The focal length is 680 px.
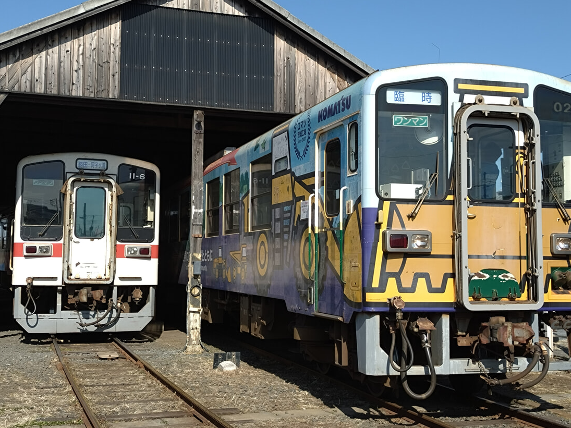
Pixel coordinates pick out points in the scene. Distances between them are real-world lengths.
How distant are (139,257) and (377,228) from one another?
7.68 metres

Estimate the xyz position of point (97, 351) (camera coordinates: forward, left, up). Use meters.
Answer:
(11.91, 3.28, -2.39)

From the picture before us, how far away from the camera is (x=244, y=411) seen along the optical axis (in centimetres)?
698

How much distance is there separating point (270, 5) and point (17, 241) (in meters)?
6.19

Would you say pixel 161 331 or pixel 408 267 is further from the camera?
pixel 161 331

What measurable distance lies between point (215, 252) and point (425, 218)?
6164 mm

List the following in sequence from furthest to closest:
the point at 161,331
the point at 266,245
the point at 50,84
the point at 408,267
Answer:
the point at 161,331 > the point at 50,84 > the point at 266,245 > the point at 408,267

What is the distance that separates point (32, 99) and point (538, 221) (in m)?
8.79

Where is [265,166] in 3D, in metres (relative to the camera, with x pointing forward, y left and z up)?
(9.29, 0.28, 0.65)

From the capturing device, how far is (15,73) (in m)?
11.2

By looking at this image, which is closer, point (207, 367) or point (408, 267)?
point (408, 267)

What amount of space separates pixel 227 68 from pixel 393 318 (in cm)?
752

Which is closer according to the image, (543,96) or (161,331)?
(543,96)

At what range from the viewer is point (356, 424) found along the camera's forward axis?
6374 millimetres

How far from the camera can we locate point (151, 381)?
8836mm

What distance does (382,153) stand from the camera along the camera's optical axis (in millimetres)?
6252

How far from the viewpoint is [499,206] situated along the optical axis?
632cm

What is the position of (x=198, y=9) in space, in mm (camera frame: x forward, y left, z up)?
(12270, 1552, 3666)

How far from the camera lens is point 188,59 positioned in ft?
40.2

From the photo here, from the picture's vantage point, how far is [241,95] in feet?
41.0

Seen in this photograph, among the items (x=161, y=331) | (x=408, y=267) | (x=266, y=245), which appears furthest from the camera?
(x=161, y=331)

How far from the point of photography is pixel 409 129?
20.7 ft

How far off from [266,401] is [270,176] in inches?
117
